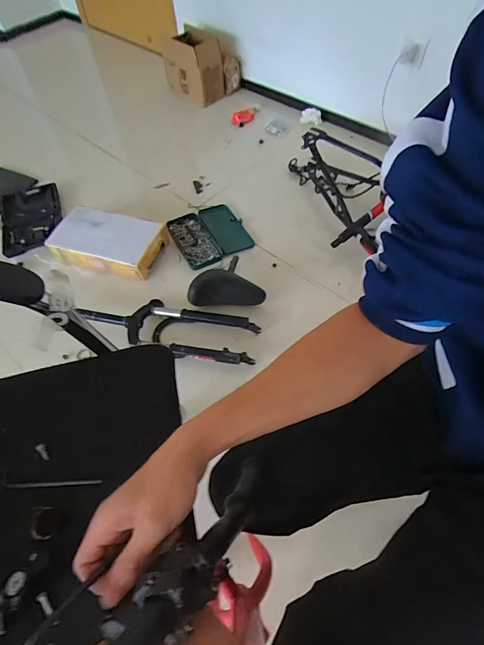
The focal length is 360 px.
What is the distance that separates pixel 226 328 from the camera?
1050 mm

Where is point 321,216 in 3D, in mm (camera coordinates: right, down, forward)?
(305, -405, 1379)

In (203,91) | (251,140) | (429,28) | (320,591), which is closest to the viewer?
(320,591)

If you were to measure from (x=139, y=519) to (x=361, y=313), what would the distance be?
0.27 m

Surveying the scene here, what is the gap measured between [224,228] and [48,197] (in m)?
0.70

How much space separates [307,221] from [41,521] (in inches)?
49.06

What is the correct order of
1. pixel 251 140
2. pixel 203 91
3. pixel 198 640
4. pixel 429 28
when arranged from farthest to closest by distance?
pixel 203 91
pixel 251 140
pixel 429 28
pixel 198 640

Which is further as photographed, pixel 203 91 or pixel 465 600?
pixel 203 91

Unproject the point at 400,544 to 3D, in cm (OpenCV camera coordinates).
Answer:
(17.8, 24.8, 40.5)

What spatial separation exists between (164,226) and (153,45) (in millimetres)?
1506

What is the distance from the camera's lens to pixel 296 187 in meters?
1.44

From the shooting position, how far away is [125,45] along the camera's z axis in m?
2.06

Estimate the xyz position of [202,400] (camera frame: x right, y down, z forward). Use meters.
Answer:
(-0.105, 0.209, 0.964)

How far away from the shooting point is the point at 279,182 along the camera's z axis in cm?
144.4

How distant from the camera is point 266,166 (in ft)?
4.88

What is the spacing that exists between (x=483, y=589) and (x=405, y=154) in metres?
0.37

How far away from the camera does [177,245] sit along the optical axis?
4.124ft

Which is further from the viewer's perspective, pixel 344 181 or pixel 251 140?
pixel 251 140

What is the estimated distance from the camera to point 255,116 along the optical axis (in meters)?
1.64

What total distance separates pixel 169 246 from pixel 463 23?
49.24 inches

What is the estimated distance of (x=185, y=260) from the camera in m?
1.23

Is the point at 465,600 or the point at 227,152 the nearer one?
the point at 465,600

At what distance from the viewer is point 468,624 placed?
305mm
